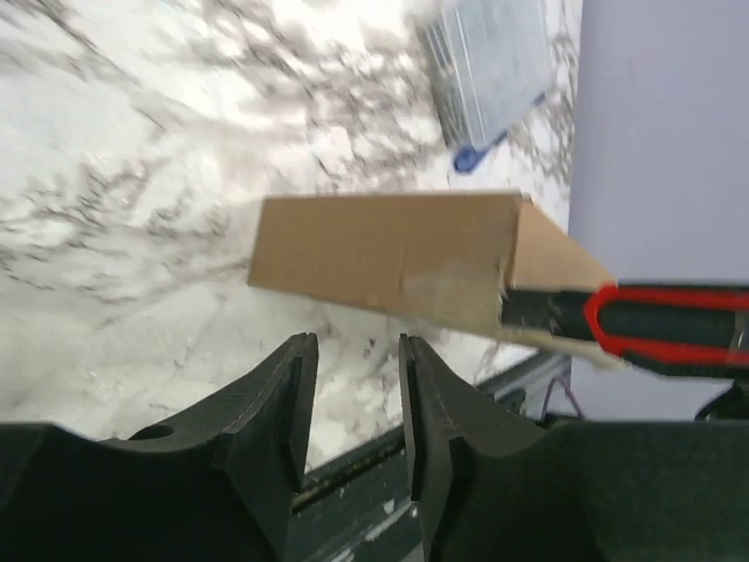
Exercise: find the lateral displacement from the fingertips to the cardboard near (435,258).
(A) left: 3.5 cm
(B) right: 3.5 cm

B

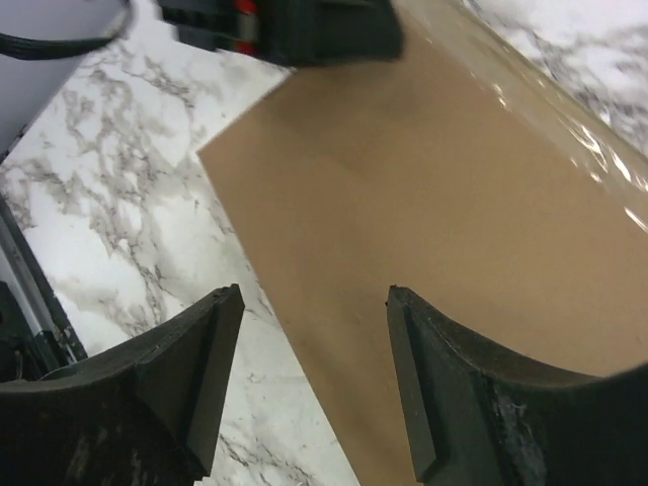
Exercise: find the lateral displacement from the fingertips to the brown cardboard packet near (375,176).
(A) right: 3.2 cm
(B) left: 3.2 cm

A

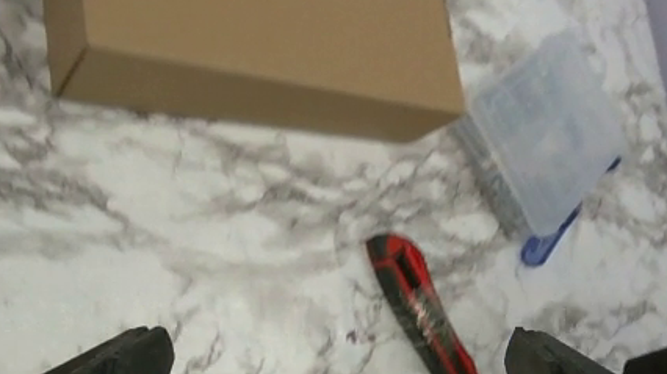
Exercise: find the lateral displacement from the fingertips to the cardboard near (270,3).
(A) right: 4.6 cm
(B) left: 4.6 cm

B

